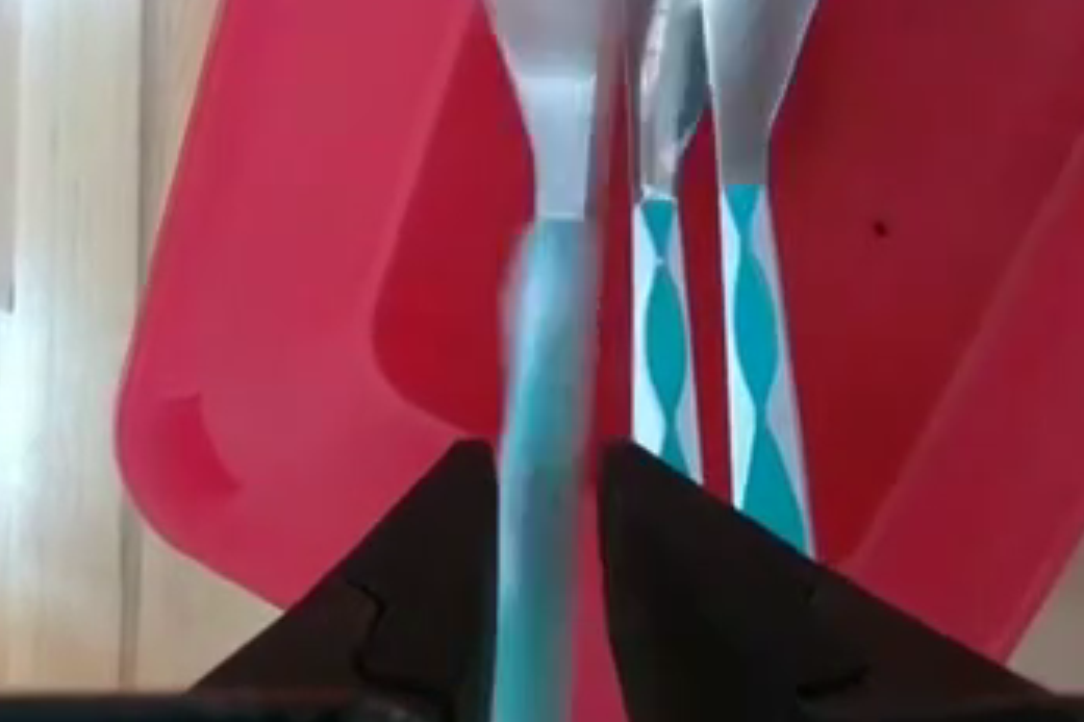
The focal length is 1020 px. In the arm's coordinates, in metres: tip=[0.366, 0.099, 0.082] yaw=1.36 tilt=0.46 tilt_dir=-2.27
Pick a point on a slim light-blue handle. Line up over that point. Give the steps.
Slim light-blue handle: at (770, 467)
Going straight down, the gripper lands at: (634, 406)
Error right in the image ~ 0.019 m
Error up in the image ~ -0.005 m
Image right, in the arm's axes = (cos(yaw), sin(yaw)) = (cos(1.36), sin(1.36)) = (0.209, 0.978)
Image up, in the arm's axes = (-sin(yaw), cos(yaw)) = (-0.978, 0.209)
Move = error right * image right + error up * image up = 0.019 * (0.209, 0.978) + (-0.005) * (-0.978, 0.209) = (0.009, 0.018) m
Goal = tip + move = (0.366, 0.099) + (0.009, 0.018) = (0.375, 0.117) m
Distance to move = sqrt(0.009**2 + 0.018**2) = 0.02012 m
Lined up before moving (within 0.02 m)? 0.02012 >= 0.02, so no
